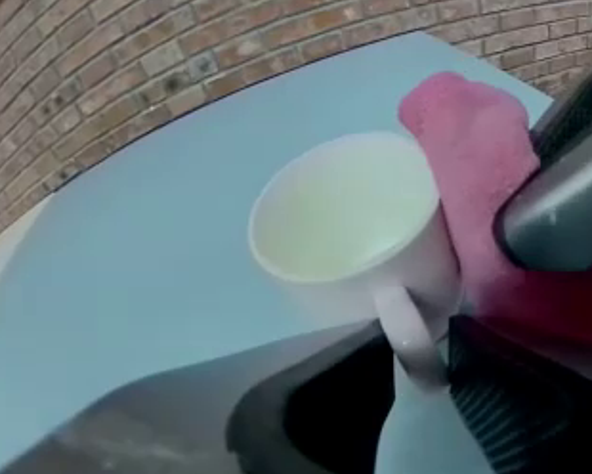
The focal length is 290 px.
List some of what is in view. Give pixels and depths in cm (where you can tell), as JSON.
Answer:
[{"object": "white mug", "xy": [344, 218]}, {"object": "cloth", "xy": [493, 203], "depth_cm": 6.3}]

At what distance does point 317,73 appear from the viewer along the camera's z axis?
1.716ft

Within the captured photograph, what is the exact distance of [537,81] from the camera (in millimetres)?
553

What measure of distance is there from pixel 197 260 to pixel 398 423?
0.724ft

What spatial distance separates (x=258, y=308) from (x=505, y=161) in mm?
193

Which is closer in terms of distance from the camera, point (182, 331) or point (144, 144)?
point (182, 331)

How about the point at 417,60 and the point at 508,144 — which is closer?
the point at 508,144

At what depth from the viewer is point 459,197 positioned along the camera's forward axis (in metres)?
0.07

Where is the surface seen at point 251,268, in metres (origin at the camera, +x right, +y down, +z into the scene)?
(-0.036, 0.025, 0.249)

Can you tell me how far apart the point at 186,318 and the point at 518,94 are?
0.40 metres

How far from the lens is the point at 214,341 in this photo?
22.0 cm

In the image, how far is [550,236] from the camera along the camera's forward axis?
0.156ft

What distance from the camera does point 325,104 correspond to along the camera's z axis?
408 mm

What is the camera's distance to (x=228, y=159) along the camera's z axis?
0.41m

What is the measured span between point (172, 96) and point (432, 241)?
758 millimetres

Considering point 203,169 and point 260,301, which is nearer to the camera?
point 260,301

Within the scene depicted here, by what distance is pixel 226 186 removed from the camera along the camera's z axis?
0.36 metres

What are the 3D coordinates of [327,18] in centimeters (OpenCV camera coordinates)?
(3.5, -47.3, 52.6)
